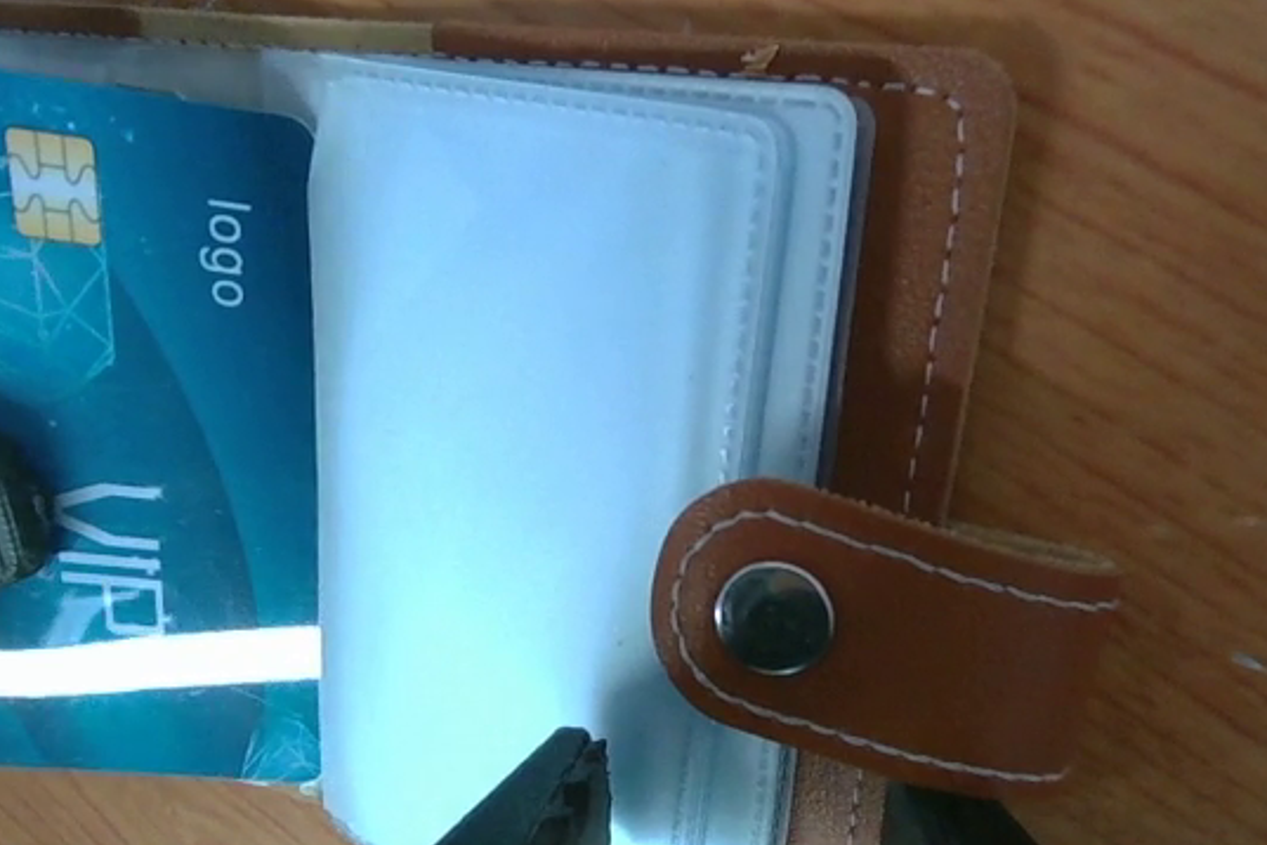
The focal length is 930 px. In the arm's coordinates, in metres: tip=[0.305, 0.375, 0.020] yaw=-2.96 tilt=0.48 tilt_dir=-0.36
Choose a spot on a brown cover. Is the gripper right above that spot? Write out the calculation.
Brown cover: pixel (940, 100)
Spot straight below the gripper: (756, 770)
Error right in the picture ≈ 0.016 m
Error up in the picture ≈ 0.064 m
Picture right, in the arm's axes = (cos(yaw), sin(yaw)) = (cos(-2.96), sin(-2.96)) = (-0.984, -0.181)
Picture up, in the arm's axes = (-sin(yaw), cos(yaw)) = (0.181, -0.984)
Move = error right × picture right + error up × picture up = 0.016 × (-0.984, -0.181) + 0.064 × (0.181, -0.984) = (-0.004, -0.066) m
New position = tip + move = (0.305, 0.375) + (-0.004, -0.066) = (0.301, 0.309) m
Length of the move = √((-0.004)² + (-0.066)²) = 0.066 m
Lined up (within 0.02 m)? 0.066 ≥ 0.02, so no
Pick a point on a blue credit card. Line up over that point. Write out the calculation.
Blue credit card: pixel (147, 213)
Spot straight below the gripper: (756, 770)
Error right in the picture ≈ -0.065 m
Error up in the picture ≈ 0.057 m
Picture right, in the arm's axes = (cos(yaw), sin(yaw)) = (cos(-2.96), sin(-2.96)) = (-0.984, -0.181)
Picture up, in the arm's axes = (-sin(yaw), cos(yaw)) = (0.181, -0.984)
Move = error right × picture right + error up × picture up = -0.065 × (-0.984, -0.181) + 0.057 × (0.181, -0.984) = (0.074, -0.044) m
New position = tip + move = (0.305, 0.375) + (0.074, -0.044) = (0.379, 0.331) m
Length of the move = √(0.074² + (-0.044)²) = 0.086 m
Lined up to begin with (within 0.02 m)? 0.086 ≥ 0.02, so no
